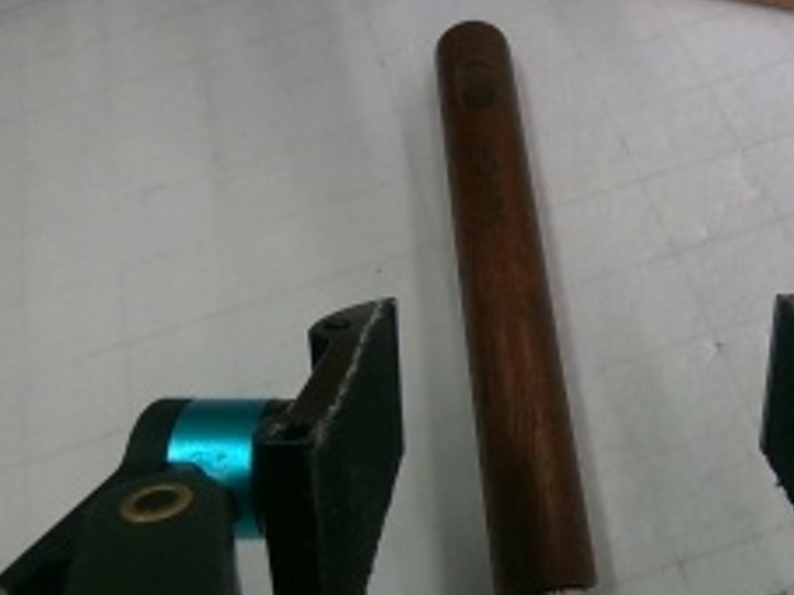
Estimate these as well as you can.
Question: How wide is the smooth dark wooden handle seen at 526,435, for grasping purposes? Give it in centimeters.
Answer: Roughly 1.7 cm.

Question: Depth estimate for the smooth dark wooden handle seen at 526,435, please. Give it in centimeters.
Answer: The depth is 13.2 cm.

